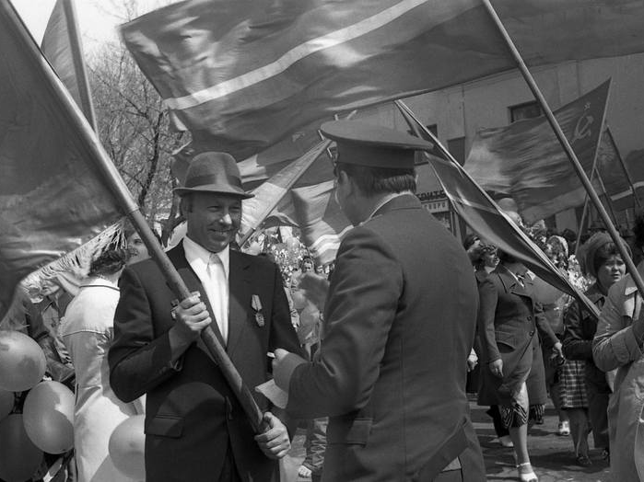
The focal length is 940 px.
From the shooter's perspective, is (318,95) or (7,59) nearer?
(7,59)

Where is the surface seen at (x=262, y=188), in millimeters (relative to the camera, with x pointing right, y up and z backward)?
(-505, 447, -7975)

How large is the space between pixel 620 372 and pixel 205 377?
2.25 metres

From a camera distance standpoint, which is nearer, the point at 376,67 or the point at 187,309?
the point at 187,309

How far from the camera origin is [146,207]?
34.4 meters

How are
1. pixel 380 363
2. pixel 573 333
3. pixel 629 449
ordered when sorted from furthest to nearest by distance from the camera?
pixel 573 333
pixel 629 449
pixel 380 363

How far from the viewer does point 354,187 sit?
320cm

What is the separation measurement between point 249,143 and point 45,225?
144 cm

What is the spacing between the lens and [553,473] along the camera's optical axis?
25.9ft

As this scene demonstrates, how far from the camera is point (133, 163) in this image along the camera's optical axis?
112 ft

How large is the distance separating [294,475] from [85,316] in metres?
1.76

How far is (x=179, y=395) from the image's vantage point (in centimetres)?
367

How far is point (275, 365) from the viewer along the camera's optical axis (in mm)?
3221

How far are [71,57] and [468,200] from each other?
10.7 feet

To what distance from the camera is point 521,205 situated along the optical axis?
7.47m

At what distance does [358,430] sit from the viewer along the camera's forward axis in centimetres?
297

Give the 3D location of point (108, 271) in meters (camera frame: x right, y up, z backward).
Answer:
(-1.29, -0.19, -5.71)

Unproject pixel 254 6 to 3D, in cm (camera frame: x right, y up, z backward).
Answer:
(-35, 122, -492)

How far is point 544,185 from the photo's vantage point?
7293 millimetres

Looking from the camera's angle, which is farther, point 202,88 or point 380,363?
point 202,88

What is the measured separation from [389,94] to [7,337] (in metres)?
3.02

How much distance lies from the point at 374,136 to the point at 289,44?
76.8 inches

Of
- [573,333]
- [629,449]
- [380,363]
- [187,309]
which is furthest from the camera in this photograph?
[573,333]
